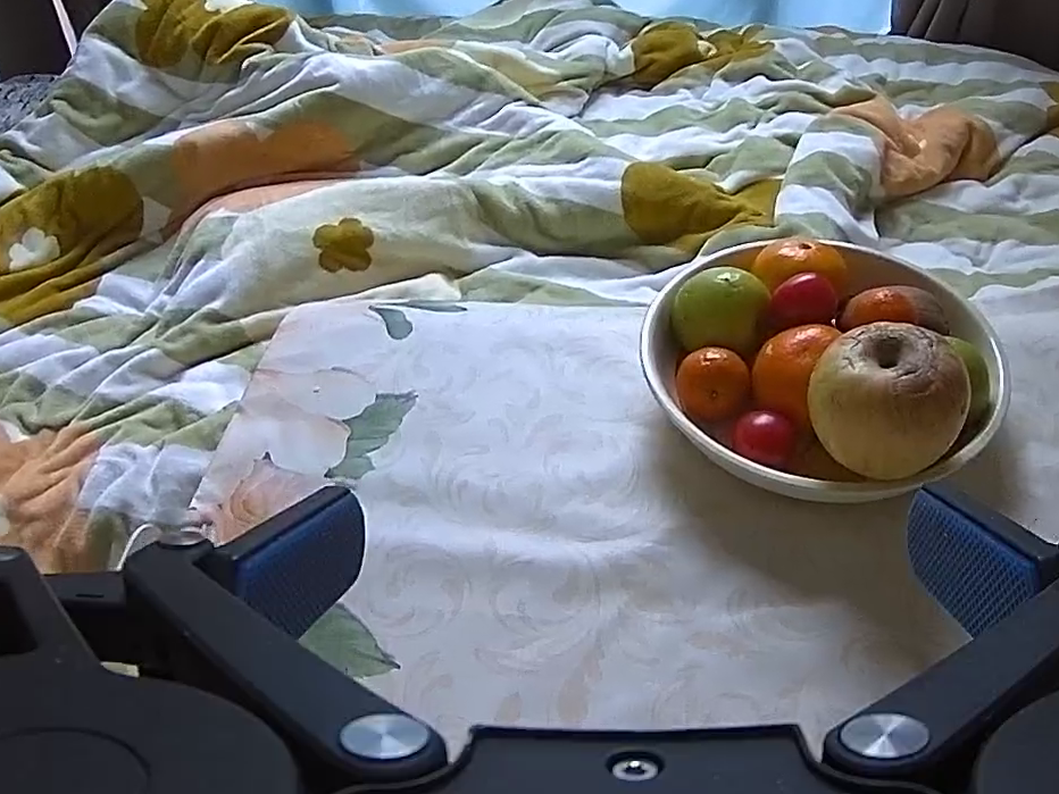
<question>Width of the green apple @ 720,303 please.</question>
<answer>Around 1.9 inches</answer>
